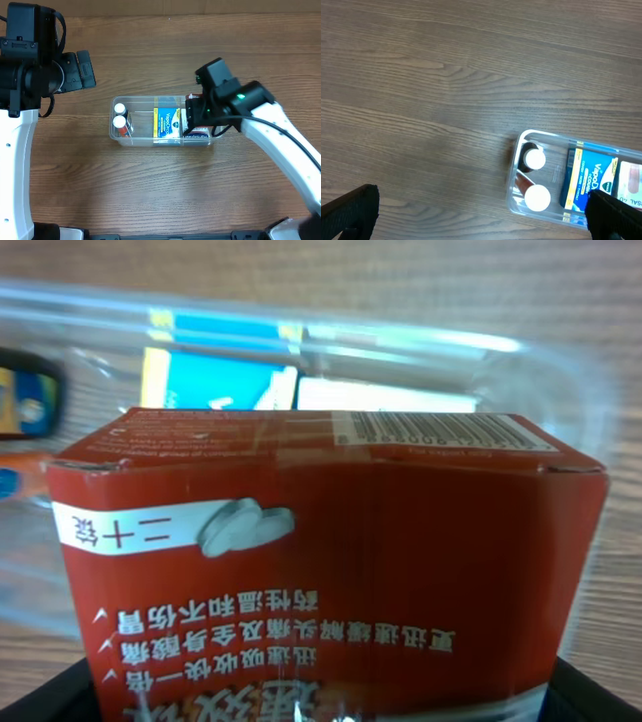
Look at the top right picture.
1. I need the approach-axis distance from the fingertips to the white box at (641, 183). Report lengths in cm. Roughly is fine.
Approx. 23 cm.
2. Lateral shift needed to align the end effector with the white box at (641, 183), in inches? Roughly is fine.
Right 11 in.
